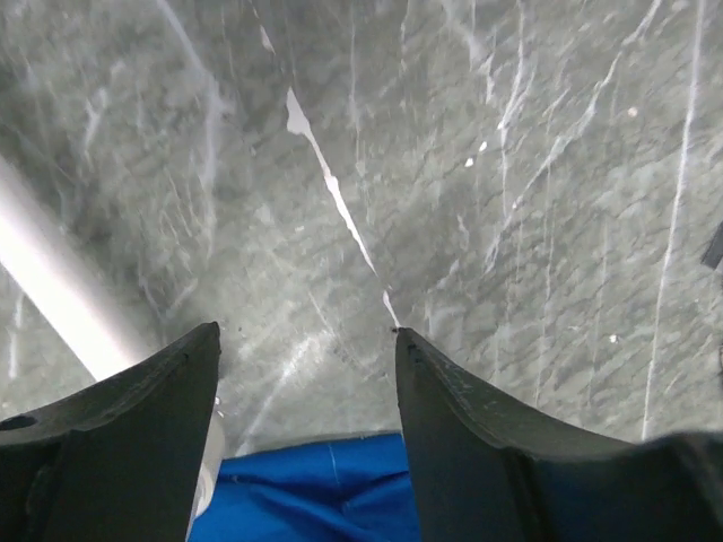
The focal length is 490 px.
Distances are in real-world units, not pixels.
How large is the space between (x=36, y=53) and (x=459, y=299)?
23.9 centimetres

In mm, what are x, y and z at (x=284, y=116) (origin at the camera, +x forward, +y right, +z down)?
(233, -37, -74)

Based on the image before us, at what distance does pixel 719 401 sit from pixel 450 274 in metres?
0.21

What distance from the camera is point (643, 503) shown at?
0.116 feet

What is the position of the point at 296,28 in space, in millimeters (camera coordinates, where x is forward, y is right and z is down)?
(224, -30, -112)

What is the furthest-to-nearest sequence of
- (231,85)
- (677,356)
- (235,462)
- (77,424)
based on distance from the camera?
(677,356) > (235,462) > (231,85) > (77,424)

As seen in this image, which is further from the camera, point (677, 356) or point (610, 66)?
point (677, 356)

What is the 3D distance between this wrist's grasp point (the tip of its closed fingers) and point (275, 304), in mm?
112

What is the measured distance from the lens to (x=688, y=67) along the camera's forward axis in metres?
0.27

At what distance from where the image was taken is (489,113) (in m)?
0.25

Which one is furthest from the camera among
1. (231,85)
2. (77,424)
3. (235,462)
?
(235,462)

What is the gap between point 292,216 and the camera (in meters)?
0.25

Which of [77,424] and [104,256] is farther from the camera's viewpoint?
[104,256]

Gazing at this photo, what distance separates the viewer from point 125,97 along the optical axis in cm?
21.6

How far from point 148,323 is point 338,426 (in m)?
0.12

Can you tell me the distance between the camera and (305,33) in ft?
0.74

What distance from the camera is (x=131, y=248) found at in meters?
0.23

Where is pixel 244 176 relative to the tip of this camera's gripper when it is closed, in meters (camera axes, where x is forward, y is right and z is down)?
(0.088, -0.041, -0.065)

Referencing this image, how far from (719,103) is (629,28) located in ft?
0.23

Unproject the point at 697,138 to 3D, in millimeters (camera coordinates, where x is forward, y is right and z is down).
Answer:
(280, 185, -73)

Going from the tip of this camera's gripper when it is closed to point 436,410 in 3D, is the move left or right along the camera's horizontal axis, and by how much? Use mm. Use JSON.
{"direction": "right", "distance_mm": 29}

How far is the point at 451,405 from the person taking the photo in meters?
0.09

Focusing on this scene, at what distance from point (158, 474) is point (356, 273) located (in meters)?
0.18

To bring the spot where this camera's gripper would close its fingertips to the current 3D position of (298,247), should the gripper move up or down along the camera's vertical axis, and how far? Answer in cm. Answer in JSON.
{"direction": "up", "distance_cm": 3.0}

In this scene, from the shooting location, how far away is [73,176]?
0.722ft

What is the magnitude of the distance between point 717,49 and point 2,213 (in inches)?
14.08
